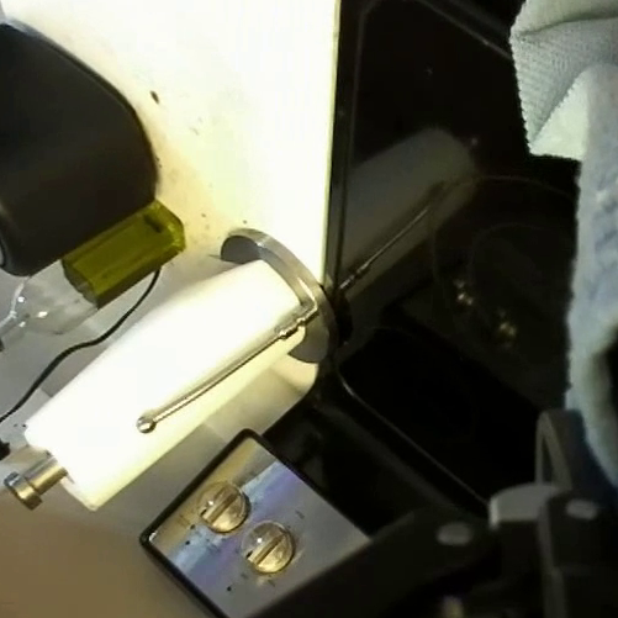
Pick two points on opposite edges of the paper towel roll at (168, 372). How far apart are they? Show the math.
Physical size ≈ 28.1 cm
Edges: (60, 463), (282, 278)
Size in the image = √((282 − 60)² + (463 − 278)²) = 289 px
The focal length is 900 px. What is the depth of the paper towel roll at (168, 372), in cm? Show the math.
Distance from the camera = focal length × physical size / size in the image = 900 × 28.1 / 289 = 87.5 cm
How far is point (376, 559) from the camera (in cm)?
11.6
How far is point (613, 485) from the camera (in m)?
0.14
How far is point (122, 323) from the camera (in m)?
1.08
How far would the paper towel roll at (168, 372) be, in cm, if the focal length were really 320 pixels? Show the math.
Distance from the camera = focal length × physical size / size in the image = 320 × 28.1 / 289 = 31.1 cm
